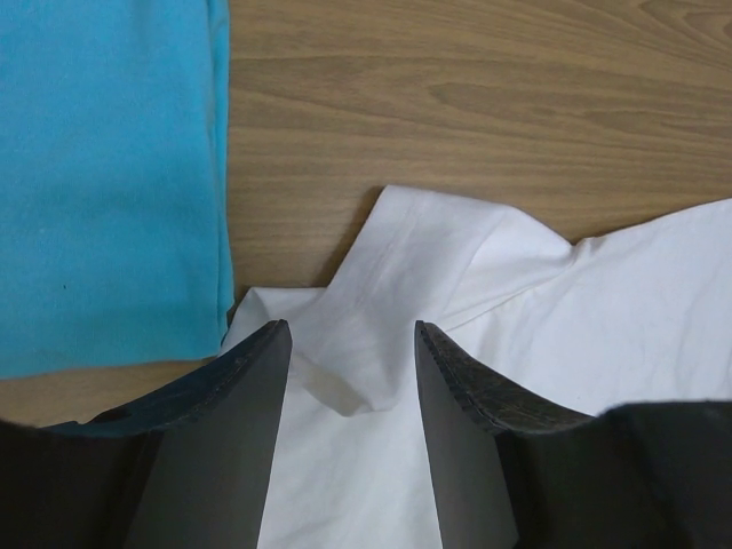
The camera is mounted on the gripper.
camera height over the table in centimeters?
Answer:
21.2 cm
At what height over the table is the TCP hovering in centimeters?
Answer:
7.5 cm
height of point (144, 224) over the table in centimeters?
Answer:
1.9 cm
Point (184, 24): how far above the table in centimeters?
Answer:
2.2 cm
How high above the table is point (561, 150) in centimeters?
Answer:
0.0 cm
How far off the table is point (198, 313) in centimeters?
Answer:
1.7 cm
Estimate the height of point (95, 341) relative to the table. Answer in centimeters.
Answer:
1.5 cm
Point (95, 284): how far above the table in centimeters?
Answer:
1.8 cm
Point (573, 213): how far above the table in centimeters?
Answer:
0.0 cm
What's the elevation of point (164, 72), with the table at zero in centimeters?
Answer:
2.1 cm
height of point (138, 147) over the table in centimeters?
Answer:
2.0 cm
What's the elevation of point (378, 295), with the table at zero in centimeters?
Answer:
2.5 cm
